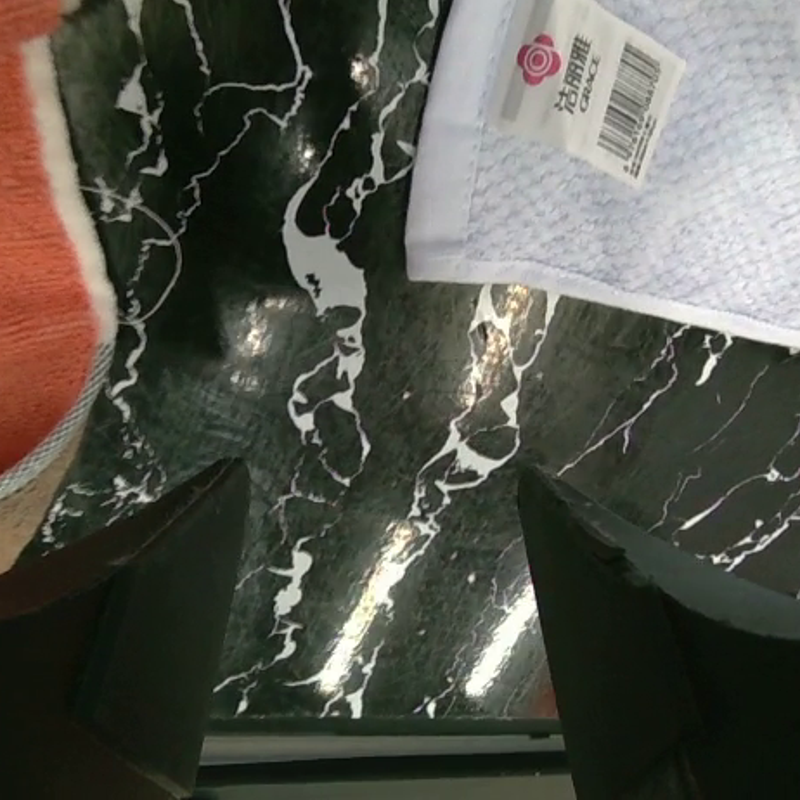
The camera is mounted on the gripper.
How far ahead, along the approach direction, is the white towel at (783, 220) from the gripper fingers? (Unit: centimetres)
7.5 cm along the approach axis.
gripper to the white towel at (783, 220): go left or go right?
Looks like right.
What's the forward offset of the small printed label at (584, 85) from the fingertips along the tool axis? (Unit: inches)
Estimated 2.8 in.
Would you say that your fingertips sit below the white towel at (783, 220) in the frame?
Yes.
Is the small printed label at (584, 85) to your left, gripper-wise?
no
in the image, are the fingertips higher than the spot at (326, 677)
Yes.
